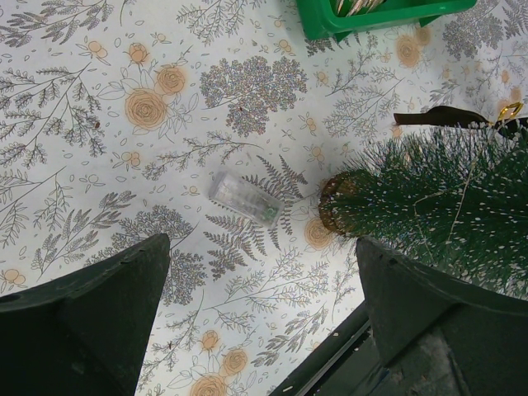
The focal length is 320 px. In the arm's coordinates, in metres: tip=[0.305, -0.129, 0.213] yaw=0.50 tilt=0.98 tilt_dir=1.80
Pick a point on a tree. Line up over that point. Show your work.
Tree: at (442, 195)
Spot straight below the gripper: (191, 229)
Gap right in the picture ≈ 0.112 m
Gap up in the picture ≈ 0.026 m
Picture right, in the arm's axes = (cos(yaw), sin(yaw)) = (cos(0.50), sin(0.50)) = (0.878, 0.479)
Picture up, in the arm's axes = (-sin(yaw), cos(yaw)) = (-0.479, 0.878)
Move = gap right × picture right + gap up × picture up = 0.112 × (0.878, 0.479) + 0.026 × (-0.479, 0.878) = (0.086, 0.076) m
Target = tip + move = (0.305, -0.129) + (0.086, 0.076) = (0.391, -0.053) m
Distance to move = √(0.086² + 0.076²) = 0.115 m
Already lined up (within 0.02 m)? 0.115 ≥ 0.02, so no
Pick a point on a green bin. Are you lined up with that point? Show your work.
Green bin: at (322, 24)
Spot straight below the gripper: (191, 229)
Gap right in the picture ≈ 0.119 m
Gap up in the picture ≈ 0.215 m
Picture right, in the arm's axes = (cos(yaw), sin(yaw)) = (cos(0.50), sin(0.50)) = (0.878, 0.479)
Picture up, in the arm's axes = (-sin(yaw), cos(yaw)) = (-0.479, 0.878)
Move = gap right × picture right + gap up × picture up = 0.119 × (0.878, 0.479) + 0.215 × (-0.479, 0.878) = (0.001, 0.246) m
Target = tip + move = (0.305, -0.129) + (0.001, 0.246) = (0.306, 0.117) m
Distance to move = √(0.001² + 0.246²) = 0.246 m
Lined up (within 0.02 m)? 0.246 ≥ 0.02, so no
